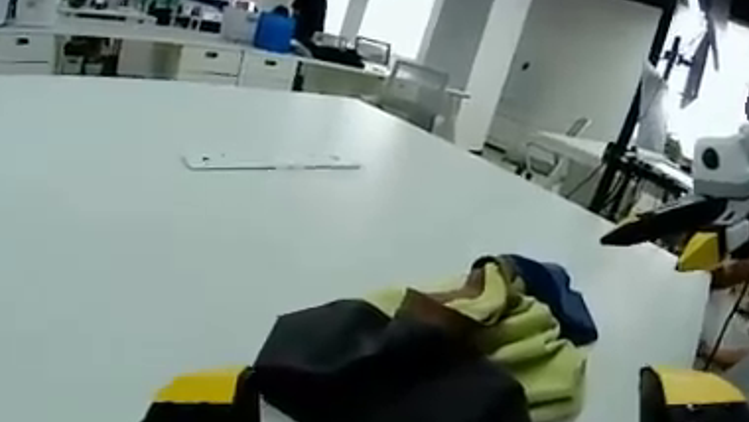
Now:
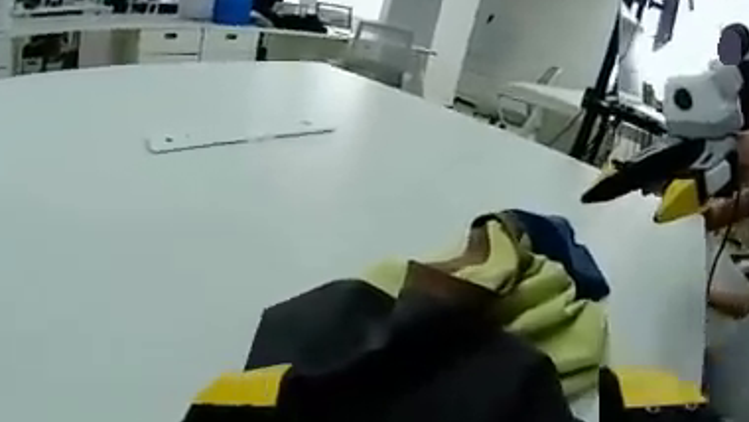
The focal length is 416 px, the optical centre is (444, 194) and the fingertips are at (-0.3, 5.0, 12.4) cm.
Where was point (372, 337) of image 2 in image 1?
[365, 346]
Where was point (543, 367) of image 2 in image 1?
[514, 395]
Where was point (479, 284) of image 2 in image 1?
[467, 315]
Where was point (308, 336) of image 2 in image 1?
[317, 341]
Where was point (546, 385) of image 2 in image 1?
[516, 412]
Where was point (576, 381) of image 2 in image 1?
[545, 412]
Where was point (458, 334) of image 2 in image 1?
[442, 355]
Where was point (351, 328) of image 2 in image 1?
[350, 338]
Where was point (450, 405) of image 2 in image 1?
[427, 415]
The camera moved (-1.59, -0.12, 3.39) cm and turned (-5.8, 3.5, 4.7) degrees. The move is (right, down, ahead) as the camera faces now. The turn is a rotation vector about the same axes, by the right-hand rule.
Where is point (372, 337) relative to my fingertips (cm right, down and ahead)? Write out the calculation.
In image 1: (365, 346)
Lens distortion: too large to triangulate
Depth by eye: about 18.6 cm
Right of the camera: about -3.4 cm
Down from the camera: about 6.8 cm
Offset = (right, down, depth) - fingertips = (-3.4, 6.8, 18.6) - (-0.3, 5.0, 12.4) = (-3.1, 1.8, 6.2) cm
Would closing now pinch that exact spot? no
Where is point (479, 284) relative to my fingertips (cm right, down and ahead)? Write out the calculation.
In image 1: (467, 315)
Lens distortion: small
With the camera's turn undone = (467, 315) rotated by (5.8, -3.5, -4.7) degrees = (449, 269)
Shift in x = 449 - 479 = -30 px
Pixels from centre = 449 - 444 = 5 px
Depth = (focal length * move right - pixels from centre * move ahead) / shift = (416 * (-1.59) - 5 * 3.39) / (-30) = (-661.44 - 16.95) / (-30) = -678.39 / (-30) = 22.6 cm
Right of the camera = (x - centre x) * depth / focal length = (479 - 444) * 22.6 / 416 = 1.9 cm
Down from the camera = (y - centre y) * depth / focal length = (284 - 194) * 22.6 / 416 = 4.9 cm
Offset = (right, down, depth) - fingertips = (1.9, 4.9, 22.6) - (-0.3, 5.0, 12.4) = (2.2, -0.1, 10.2) cm
Would closing now pinch that exact spot? no
